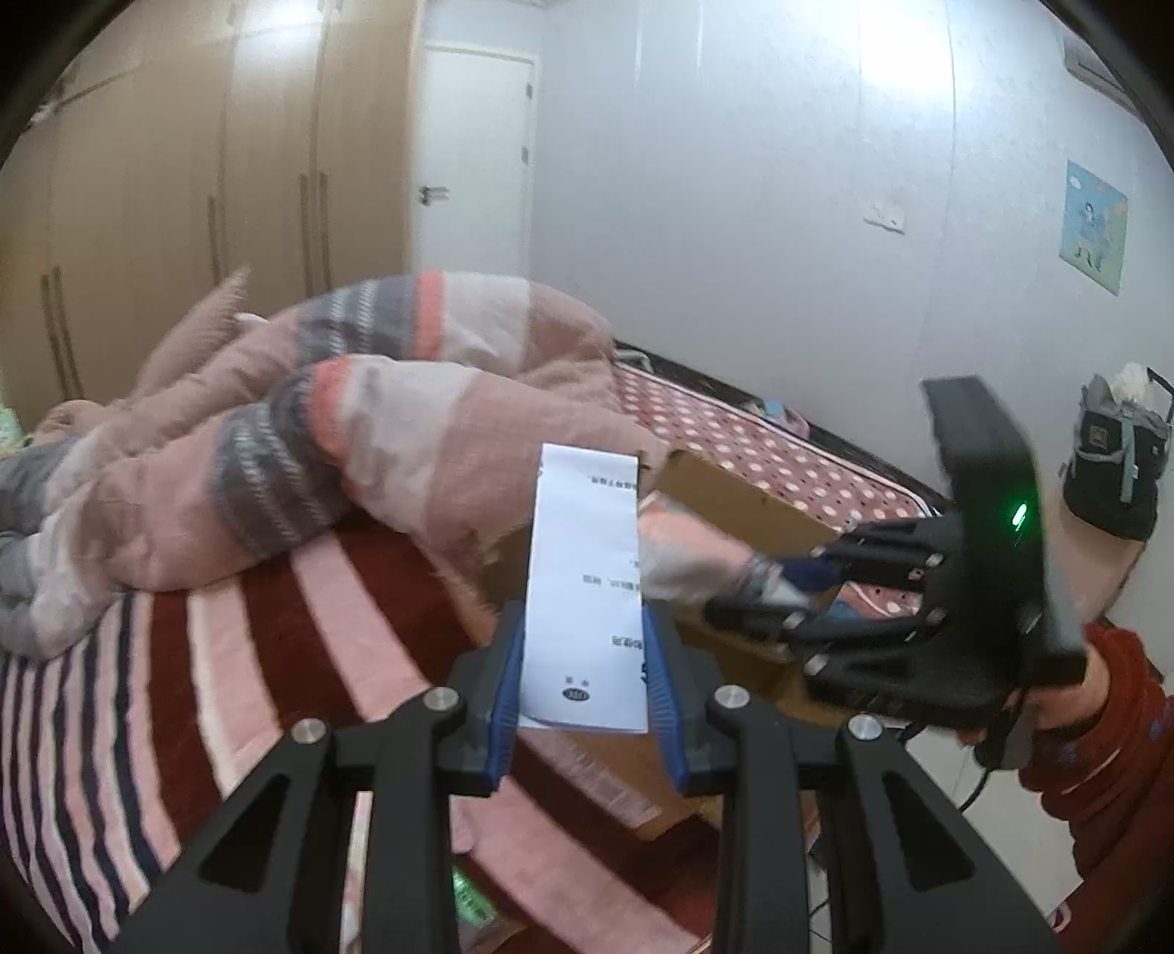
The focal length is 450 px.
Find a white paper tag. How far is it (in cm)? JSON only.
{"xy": [585, 614], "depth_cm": 11.7}
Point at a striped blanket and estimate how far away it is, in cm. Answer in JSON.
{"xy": [544, 856], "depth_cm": 22.9}
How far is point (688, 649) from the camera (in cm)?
9.9
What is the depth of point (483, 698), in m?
0.080
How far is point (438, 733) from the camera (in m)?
0.070
